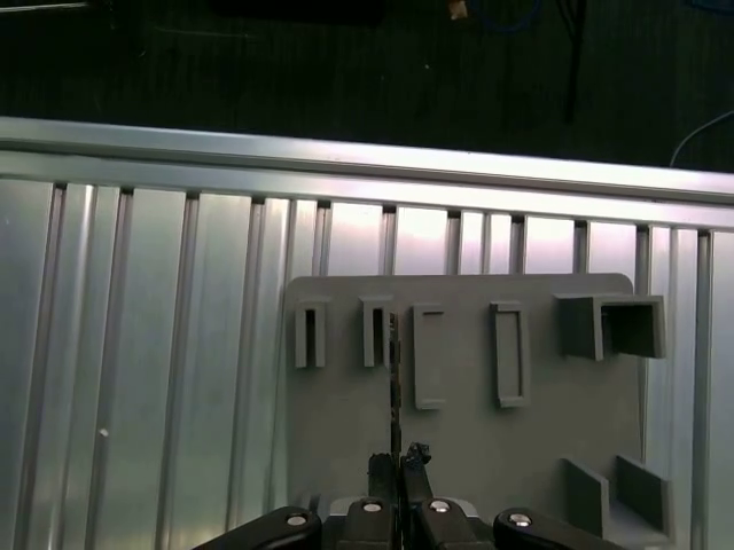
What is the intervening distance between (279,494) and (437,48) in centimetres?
111.5

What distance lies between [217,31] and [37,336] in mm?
1054

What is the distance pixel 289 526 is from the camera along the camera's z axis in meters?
0.097

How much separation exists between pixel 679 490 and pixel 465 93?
1.013 meters

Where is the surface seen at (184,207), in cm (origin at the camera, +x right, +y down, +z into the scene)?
(-10.8, -4.4, 27.0)

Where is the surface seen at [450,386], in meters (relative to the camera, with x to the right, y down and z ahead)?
(0.049, 0.061, 0.263)

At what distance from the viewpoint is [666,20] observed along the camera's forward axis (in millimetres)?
1154

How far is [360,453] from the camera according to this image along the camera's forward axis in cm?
26.0

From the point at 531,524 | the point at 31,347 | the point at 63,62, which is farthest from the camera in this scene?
the point at 63,62

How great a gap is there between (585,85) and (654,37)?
23.4 cm

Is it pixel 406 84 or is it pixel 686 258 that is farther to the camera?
pixel 406 84

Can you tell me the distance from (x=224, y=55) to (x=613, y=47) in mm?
968

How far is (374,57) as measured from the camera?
109.6 cm

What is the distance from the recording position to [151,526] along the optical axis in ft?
0.852

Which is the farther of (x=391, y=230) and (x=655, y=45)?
(x=655, y=45)

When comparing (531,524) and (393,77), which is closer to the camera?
(531,524)

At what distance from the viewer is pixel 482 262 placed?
27.5 cm

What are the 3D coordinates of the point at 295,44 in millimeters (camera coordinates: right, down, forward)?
(-169, -573, 1090)

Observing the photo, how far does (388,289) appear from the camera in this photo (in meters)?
0.266

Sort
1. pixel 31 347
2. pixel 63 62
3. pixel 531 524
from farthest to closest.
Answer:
pixel 63 62 → pixel 31 347 → pixel 531 524

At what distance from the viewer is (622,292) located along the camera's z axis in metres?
0.272

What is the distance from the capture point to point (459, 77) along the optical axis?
1102 mm

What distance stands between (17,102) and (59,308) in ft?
3.720
